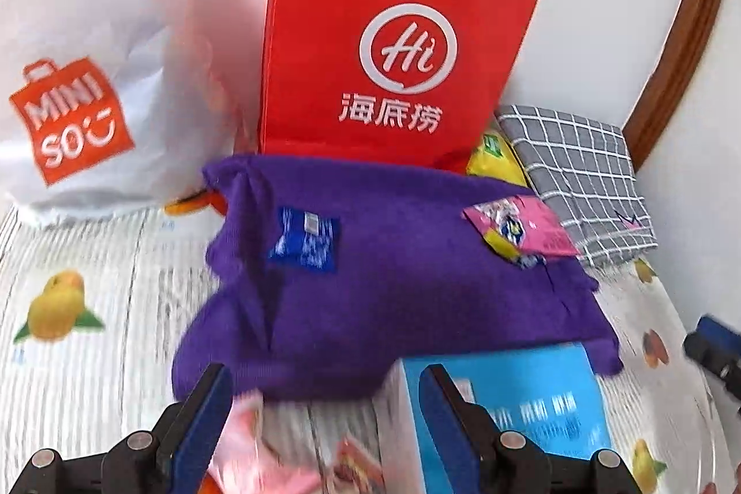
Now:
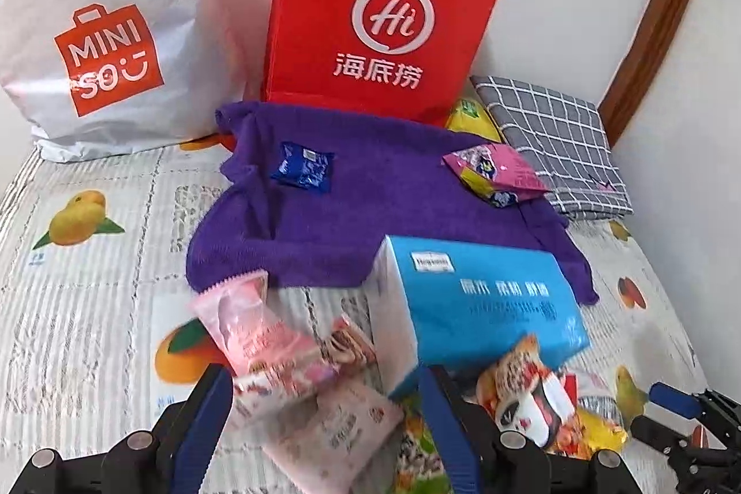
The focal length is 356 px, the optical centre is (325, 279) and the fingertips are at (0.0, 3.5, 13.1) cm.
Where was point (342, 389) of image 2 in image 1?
out of view
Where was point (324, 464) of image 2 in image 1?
out of view
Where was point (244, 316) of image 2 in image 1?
[238, 456]
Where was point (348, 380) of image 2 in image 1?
out of view
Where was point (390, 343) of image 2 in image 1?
[398, 475]
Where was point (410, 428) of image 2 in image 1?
out of view
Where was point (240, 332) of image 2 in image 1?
[236, 471]
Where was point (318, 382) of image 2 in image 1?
out of view
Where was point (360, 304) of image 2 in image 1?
[368, 418]
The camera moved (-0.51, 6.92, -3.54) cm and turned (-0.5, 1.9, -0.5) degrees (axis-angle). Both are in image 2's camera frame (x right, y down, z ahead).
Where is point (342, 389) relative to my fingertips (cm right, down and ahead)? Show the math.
Match in image 1: out of view, so can't triangulate
Depth by eye: about 19.9 cm
Right of the camera: about 1.0 cm
Down from the camera: about 6.3 cm
From the fingertips = (right, down, depth) - fingertips = (1.0, 6.3, 19.9) - (0.0, 3.5, 13.1) = (1.0, 2.8, 6.8) cm
Is that point where the fingertips would close? no
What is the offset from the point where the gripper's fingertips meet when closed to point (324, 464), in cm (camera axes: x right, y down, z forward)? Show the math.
Match in image 1: out of view, so can't triangulate
Depth by eye: about 16.8 cm
Right of the camera: about -0.1 cm
Down from the camera: about 9.7 cm
From the fingertips = (right, down, depth) - fingertips = (-0.1, 9.7, 16.8) - (0.0, 3.5, 13.1) = (-0.1, 6.2, 3.7) cm
Is that point where the fingertips would close? no
